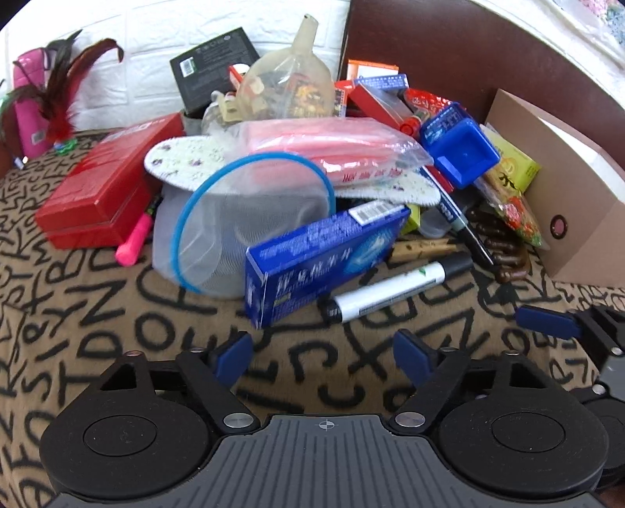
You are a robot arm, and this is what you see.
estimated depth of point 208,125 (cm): 22.8
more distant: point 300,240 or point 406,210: point 406,210
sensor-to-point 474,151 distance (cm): 21.5
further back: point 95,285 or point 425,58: point 425,58
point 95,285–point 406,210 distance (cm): 22.5
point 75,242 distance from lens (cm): 17.0
